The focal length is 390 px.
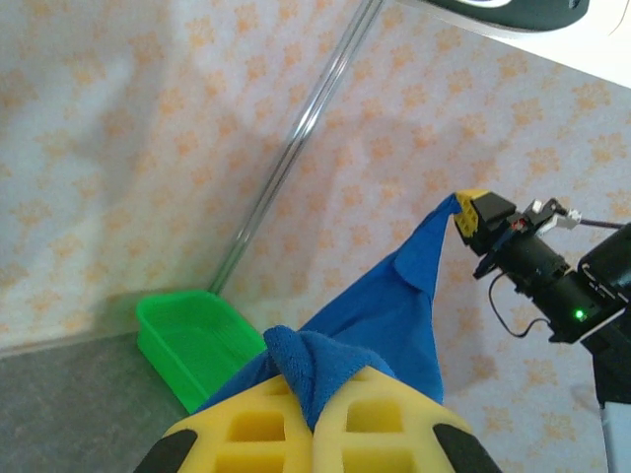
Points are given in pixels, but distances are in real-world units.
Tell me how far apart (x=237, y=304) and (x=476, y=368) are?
1.984 feet

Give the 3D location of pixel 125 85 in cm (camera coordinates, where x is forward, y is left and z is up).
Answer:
(59.2, 28.5, 23.4)

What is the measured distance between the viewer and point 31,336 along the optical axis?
0.739 meters

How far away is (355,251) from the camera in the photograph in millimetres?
869

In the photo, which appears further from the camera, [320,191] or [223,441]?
[320,191]

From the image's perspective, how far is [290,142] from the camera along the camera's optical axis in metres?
0.938

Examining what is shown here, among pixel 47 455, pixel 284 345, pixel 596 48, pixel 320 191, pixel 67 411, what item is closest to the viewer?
pixel 284 345

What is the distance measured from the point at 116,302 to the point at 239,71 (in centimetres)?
55.7

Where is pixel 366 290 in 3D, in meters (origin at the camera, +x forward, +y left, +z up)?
(0.407, -0.058, -0.055)

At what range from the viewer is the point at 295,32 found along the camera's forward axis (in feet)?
2.495

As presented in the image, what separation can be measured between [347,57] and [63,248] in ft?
2.289

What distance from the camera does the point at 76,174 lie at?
0.621 metres

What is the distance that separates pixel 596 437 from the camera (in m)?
0.639

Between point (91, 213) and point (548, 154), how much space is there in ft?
2.671

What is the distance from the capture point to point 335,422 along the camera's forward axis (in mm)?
63

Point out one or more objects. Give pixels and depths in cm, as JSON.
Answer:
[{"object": "bunched blue cloth", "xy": [315, 360], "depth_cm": 8.0}]

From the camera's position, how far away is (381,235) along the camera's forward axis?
0.839 metres

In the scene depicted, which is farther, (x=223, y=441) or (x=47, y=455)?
(x=47, y=455)
